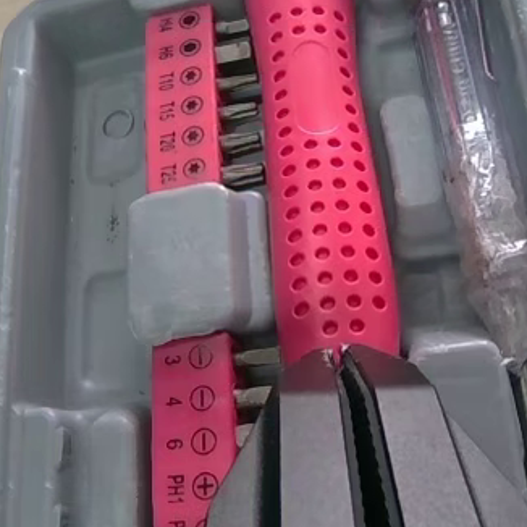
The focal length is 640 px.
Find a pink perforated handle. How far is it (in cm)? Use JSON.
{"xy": [330, 241], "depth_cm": 11.6}
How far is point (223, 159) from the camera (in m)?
0.136
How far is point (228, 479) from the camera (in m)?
0.069
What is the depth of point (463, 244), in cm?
11.8
